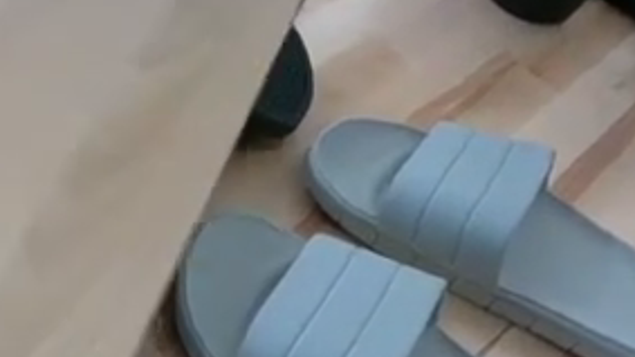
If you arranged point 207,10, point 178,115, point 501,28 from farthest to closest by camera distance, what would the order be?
point 501,28
point 207,10
point 178,115

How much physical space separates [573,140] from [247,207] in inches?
10.47

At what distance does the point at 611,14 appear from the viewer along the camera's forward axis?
712mm

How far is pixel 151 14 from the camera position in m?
0.43

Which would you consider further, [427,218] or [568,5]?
[568,5]

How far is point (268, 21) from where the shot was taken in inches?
18.44

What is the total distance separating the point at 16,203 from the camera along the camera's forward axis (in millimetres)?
324

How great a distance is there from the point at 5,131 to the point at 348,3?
346mm

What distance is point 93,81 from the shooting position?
1.262 feet

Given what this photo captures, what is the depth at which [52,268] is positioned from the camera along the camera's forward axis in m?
0.31

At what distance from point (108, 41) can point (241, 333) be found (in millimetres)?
180

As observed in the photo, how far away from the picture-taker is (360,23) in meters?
0.61

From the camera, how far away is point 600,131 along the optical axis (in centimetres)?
59.9

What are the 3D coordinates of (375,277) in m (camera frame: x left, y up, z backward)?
(-0.028, -0.050, -0.370)

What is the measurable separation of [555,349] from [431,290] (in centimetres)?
12.7

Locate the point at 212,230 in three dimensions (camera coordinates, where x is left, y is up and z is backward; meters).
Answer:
(0.058, -0.028, -0.397)

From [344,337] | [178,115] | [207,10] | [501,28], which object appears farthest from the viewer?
[501,28]

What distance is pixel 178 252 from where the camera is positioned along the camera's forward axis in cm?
34.7

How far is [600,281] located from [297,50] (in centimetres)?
23.4

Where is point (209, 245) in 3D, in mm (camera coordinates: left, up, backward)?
(59, -36, -390)

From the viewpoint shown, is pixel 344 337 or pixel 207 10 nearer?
pixel 344 337

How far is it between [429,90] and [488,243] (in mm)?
188

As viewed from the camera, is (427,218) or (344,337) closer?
(344,337)
